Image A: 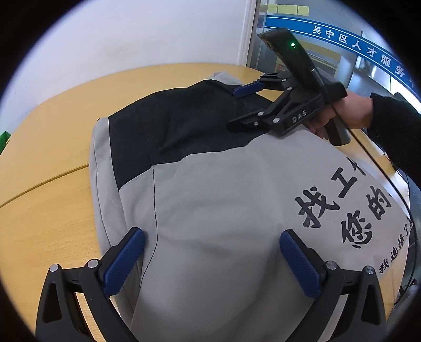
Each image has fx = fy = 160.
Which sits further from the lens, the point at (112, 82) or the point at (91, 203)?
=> The point at (112, 82), I'd say.
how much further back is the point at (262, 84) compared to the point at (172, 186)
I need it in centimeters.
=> About 6.0 cm further away.
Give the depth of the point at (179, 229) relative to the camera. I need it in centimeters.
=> The depth is 11.6 cm.
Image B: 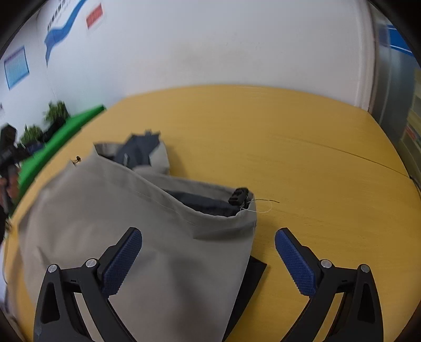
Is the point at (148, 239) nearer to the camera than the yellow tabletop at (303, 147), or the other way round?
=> The closer one is the point at (148, 239).
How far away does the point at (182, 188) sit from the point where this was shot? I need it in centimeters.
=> I'd estimate 19.5 cm.
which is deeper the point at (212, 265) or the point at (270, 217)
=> That's the point at (270, 217).
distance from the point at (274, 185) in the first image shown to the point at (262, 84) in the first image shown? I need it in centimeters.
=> ~15.7 cm
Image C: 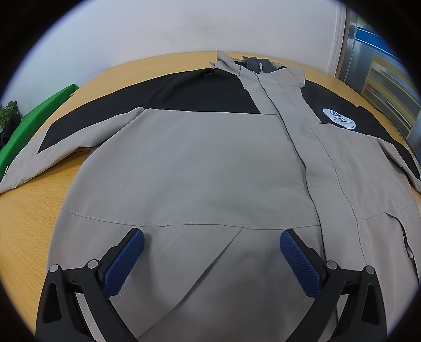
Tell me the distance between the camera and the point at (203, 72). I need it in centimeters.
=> It's about 27.5 cm away.
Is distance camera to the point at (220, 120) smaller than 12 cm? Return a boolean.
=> false
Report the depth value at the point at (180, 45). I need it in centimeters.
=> 56.6 cm.
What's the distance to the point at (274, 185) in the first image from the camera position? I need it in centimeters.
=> About 13.6 cm from the camera.
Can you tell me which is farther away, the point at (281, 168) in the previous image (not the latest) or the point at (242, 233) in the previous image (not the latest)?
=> The point at (281, 168) in the previous image (not the latest) sits farther back.
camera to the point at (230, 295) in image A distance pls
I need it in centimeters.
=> Close to 8.9 cm.
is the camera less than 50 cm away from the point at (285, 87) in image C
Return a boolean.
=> true
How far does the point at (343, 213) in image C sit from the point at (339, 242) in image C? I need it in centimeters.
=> Just about 2.9 cm.
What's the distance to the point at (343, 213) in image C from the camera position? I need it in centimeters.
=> The depth is 10.3 cm.
